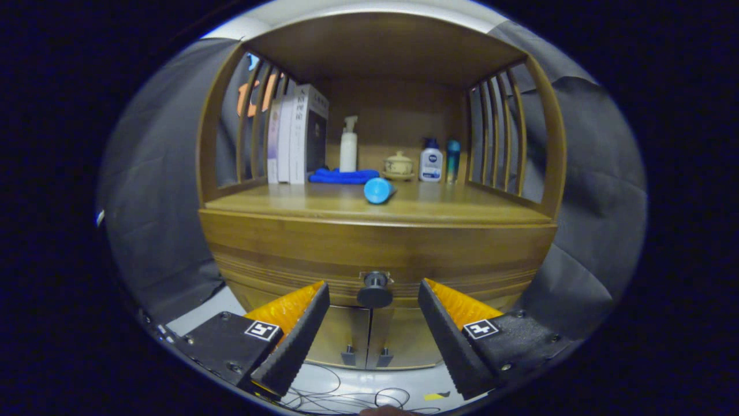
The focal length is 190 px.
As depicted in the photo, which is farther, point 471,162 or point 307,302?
point 471,162

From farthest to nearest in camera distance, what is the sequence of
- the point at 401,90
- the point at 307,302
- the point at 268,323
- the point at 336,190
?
the point at 401,90 → the point at 336,190 → the point at 307,302 → the point at 268,323

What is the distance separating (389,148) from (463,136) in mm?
258

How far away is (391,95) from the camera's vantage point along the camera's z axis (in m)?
0.49

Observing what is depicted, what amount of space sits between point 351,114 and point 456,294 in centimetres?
60.4

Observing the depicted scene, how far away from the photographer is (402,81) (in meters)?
0.47

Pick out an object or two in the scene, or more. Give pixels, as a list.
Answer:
- wooden cabinet (242,242)

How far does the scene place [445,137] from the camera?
527mm

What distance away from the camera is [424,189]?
1.255ft

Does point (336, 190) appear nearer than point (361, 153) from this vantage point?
Yes

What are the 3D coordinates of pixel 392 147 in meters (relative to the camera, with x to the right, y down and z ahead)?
(0.057, -0.228, 0.552)

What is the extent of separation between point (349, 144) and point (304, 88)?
23.0 cm

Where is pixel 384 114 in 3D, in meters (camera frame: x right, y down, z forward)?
(0.030, -0.352, 0.518)

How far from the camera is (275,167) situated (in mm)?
406

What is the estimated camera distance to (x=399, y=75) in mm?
439

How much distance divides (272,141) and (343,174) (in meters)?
0.21

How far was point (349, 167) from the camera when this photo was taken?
1.679 ft

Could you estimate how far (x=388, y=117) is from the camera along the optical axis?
0.52 metres
